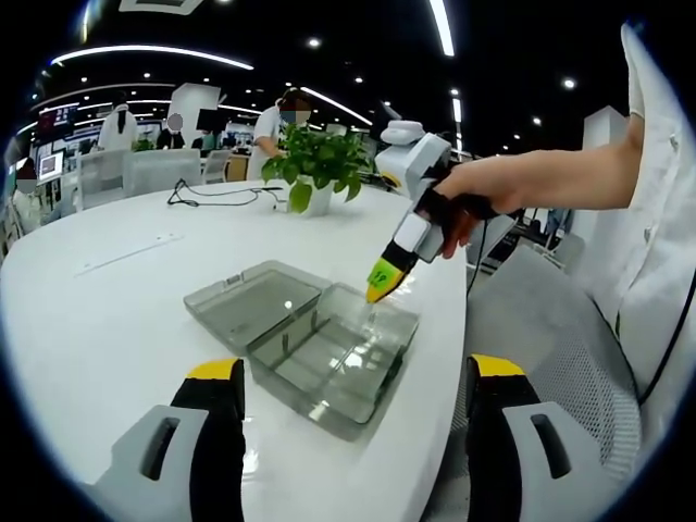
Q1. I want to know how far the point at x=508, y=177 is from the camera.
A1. 6.6 in

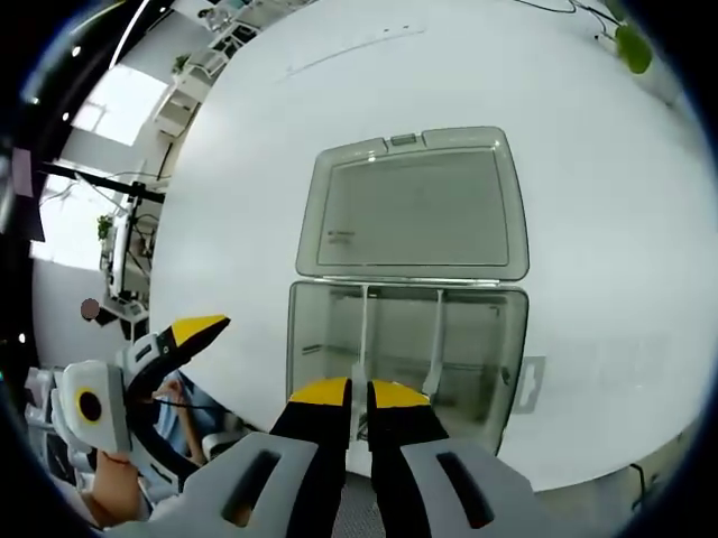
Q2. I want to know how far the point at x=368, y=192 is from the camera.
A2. 7.0 in

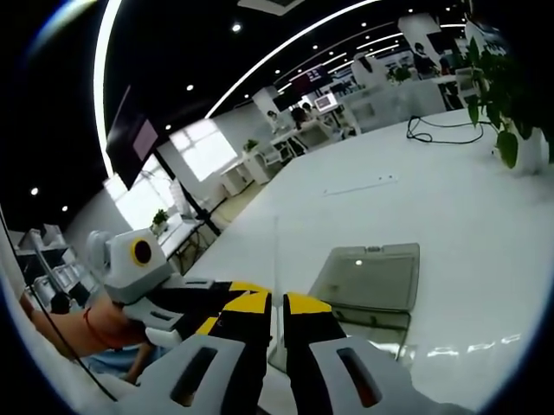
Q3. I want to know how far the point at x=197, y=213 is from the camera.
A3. 37.6 in

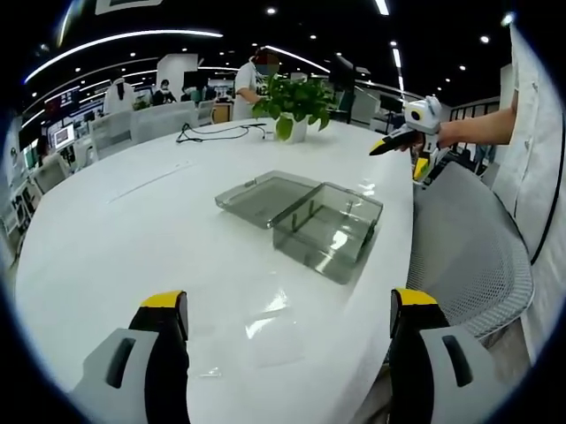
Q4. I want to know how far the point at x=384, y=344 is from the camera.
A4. 5.5 in

